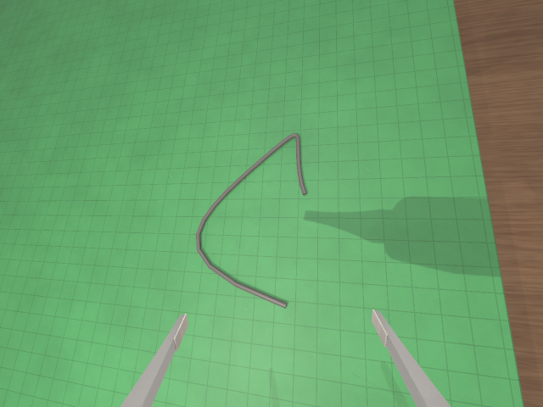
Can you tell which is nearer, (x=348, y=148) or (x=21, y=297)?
(x=348, y=148)

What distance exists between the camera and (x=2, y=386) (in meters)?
0.277

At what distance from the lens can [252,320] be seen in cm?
23.3

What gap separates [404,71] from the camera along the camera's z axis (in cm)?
26.4

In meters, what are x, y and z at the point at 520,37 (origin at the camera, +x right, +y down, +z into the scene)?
(0.873, -0.582, 0.850)

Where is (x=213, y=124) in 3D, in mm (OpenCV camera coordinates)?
(-73, -100, 304)

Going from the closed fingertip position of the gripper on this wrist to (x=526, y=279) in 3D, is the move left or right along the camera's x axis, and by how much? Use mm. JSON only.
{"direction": "right", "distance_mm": 705}

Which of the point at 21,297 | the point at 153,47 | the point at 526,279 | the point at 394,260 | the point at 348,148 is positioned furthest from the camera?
the point at 526,279

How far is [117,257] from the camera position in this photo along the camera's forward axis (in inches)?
11.27

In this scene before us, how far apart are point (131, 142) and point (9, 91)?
1.000 ft

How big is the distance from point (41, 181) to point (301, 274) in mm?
389

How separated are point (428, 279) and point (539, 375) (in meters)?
0.779

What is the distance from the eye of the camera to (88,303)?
0.916 ft

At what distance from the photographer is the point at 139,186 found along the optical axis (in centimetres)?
30.5

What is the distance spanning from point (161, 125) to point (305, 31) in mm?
222

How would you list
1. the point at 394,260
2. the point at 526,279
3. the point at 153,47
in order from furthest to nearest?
the point at 526,279 > the point at 153,47 > the point at 394,260

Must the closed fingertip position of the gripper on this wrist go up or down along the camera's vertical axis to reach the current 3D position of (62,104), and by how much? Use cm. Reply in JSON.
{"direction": "up", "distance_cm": 20.8}

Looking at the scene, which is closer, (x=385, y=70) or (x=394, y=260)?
(x=394, y=260)

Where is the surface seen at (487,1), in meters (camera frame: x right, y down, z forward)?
(0.814, -0.763, 0.914)

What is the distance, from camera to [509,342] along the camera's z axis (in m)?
0.186

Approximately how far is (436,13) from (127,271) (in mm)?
456

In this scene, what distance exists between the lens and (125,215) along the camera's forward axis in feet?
0.981

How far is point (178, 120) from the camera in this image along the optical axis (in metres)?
0.319

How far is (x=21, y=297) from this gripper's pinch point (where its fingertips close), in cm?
37.4

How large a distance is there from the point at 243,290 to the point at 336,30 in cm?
32.3

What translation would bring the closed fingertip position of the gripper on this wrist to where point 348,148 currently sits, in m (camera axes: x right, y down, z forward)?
(0.077, -0.111, 0.143)
